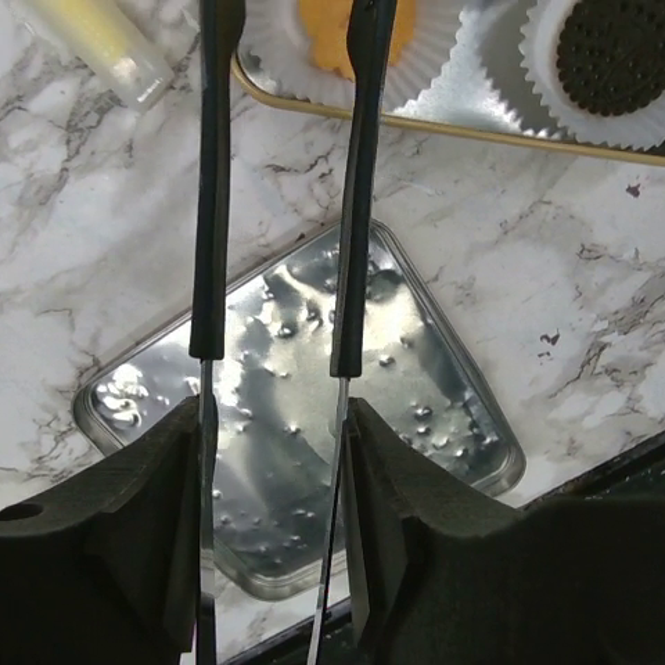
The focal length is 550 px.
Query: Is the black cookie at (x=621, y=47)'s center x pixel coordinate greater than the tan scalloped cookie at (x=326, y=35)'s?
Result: Yes
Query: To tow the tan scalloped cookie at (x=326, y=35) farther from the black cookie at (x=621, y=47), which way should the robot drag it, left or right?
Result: Left
